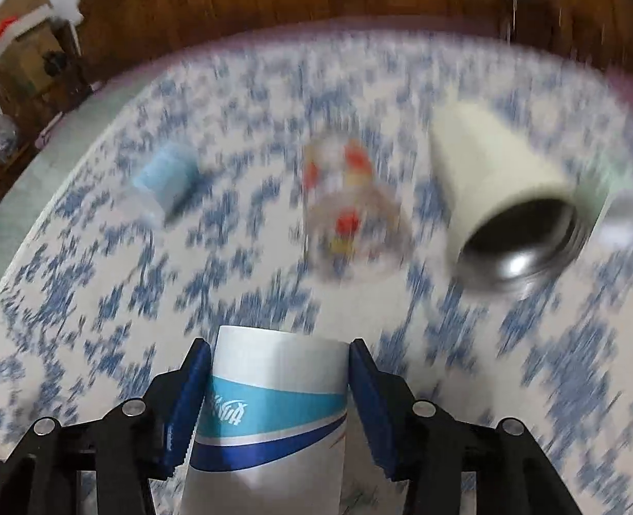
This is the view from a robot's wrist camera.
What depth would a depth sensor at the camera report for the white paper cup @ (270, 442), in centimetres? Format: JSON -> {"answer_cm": 8.4}
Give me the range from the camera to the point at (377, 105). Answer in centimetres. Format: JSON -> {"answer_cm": 33.9}
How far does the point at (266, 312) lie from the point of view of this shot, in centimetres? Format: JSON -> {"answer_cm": 20.9}
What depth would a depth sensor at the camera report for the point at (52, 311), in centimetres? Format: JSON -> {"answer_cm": 24.0}
